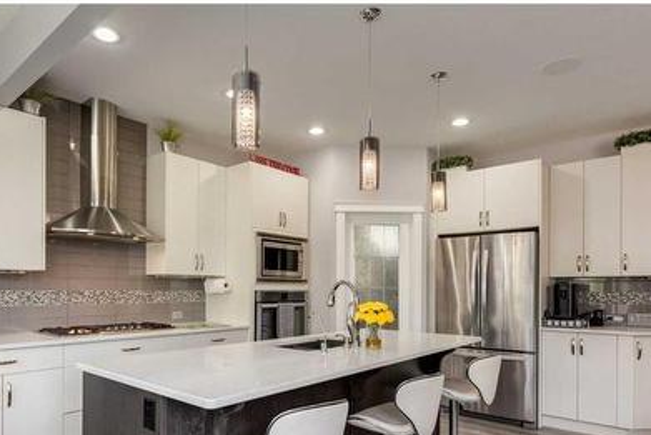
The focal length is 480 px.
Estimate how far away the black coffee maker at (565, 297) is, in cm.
435.2
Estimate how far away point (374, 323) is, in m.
2.77
